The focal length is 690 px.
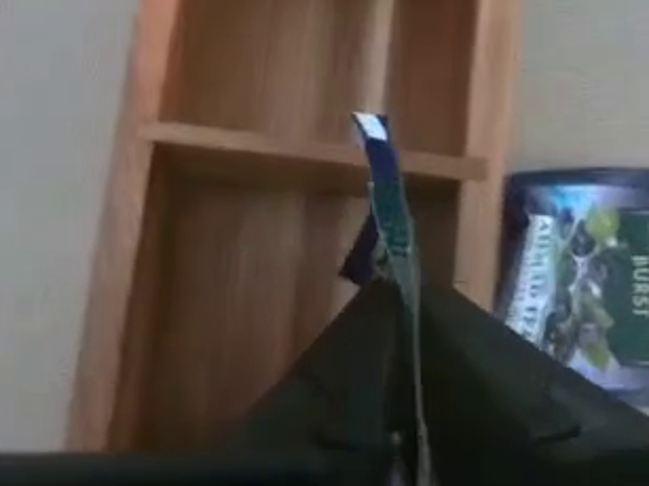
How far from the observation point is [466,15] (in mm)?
151

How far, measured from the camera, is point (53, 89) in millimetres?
185

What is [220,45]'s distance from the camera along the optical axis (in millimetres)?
180

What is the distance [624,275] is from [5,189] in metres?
0.17

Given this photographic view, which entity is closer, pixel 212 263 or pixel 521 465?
pixel 521 465

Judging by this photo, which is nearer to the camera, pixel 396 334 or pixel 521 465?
pixel 521 465

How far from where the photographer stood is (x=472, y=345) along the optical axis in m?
0.08

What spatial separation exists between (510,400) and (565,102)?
142 millimetres

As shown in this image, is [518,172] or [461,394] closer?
[461,394]

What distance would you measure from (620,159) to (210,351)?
12.4 centimetres

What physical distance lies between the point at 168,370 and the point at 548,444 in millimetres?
126

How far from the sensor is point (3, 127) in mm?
184

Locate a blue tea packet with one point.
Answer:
[385,201]

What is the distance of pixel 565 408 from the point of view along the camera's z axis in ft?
0.22

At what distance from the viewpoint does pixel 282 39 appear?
0.593 ft

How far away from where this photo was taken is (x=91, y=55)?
0.19 m

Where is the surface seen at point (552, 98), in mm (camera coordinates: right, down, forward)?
(65, -41, 190)

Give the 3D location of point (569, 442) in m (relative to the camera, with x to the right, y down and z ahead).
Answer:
(0.021, 0.017, 0.060)
